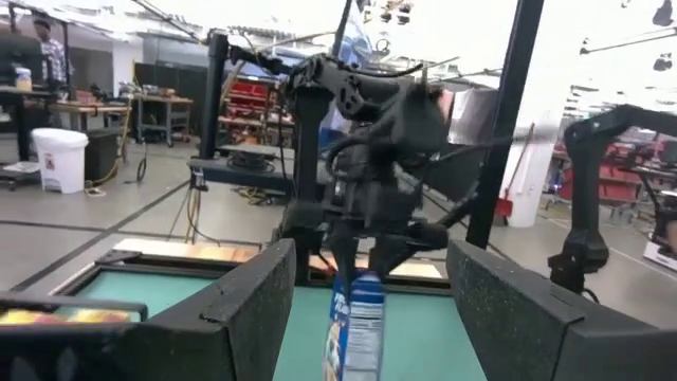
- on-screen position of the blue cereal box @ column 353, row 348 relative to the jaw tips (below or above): below
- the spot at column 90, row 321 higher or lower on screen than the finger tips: lower
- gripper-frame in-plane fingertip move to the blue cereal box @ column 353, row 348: right: 1mm, then down: 199mm
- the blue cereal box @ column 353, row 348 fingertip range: 257mm
